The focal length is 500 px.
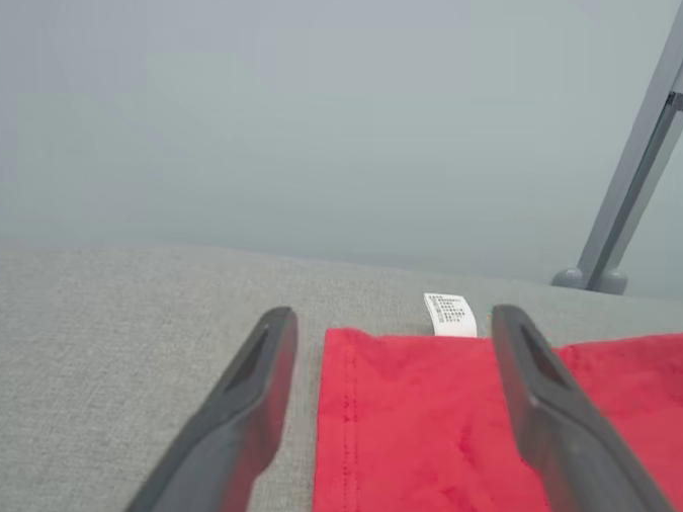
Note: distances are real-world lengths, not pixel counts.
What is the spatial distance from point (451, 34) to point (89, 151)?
1.456 feet

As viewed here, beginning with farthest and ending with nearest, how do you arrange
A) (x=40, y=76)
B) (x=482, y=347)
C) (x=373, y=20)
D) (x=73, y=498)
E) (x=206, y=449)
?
(x=40, y=76), (x=373, y=20), (x=482, y=347), (x=73, y=498), (x=206, y=449)

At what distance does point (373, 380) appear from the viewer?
243 millimetres

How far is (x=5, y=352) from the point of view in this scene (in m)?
0.268

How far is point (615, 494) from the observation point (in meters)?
0.060

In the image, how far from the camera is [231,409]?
0.261 ft

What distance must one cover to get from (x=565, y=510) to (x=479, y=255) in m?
0.616

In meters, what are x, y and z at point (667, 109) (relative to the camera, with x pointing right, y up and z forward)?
(0.400, 0.182, 0.567)

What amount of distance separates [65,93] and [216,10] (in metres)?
0.201

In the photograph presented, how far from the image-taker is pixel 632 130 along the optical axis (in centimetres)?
57.3

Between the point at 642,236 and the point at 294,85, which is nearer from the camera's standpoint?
the point at 294,85

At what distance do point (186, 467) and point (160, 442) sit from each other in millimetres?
167

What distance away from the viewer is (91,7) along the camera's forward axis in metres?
0.559

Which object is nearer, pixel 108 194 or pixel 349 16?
pixel 349 16

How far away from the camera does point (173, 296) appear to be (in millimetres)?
320

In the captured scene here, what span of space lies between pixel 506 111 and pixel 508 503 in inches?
19.24

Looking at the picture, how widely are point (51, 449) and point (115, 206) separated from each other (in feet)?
1.640

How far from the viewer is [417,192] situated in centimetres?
62.7

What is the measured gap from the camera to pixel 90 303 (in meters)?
0.310

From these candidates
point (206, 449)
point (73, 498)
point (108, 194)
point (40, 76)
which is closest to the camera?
point (206, 449)

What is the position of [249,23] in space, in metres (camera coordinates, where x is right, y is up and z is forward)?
(-0.095, 0.247, 0.555)

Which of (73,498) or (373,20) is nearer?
(73,498)

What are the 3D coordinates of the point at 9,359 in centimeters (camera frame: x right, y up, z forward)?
(-16.4, -5.2, 26.2)
